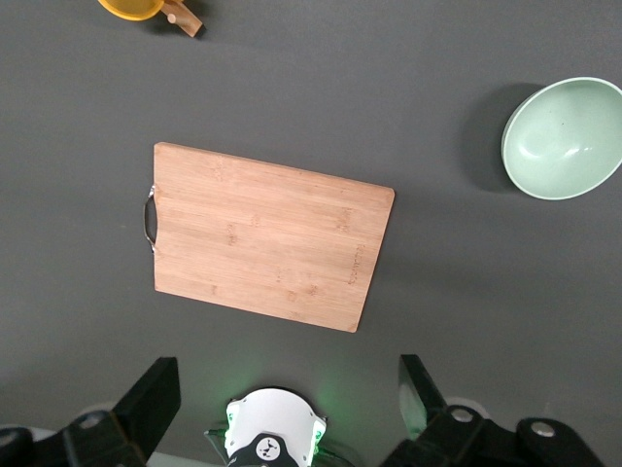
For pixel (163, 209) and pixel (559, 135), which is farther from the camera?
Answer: pixel (163, 209)
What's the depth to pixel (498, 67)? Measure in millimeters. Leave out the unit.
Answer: 441
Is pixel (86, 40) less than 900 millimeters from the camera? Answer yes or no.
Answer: Yes.
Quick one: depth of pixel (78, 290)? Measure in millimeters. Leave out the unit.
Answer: 636
